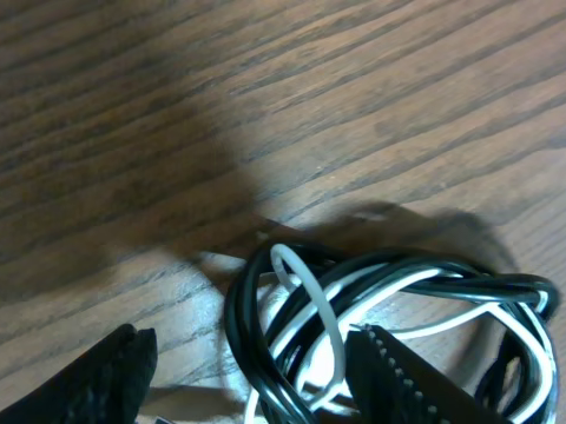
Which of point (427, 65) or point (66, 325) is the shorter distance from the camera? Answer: point (66, 325)
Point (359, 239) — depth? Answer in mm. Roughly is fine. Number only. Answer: 134
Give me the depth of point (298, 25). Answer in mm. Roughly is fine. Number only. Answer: 112
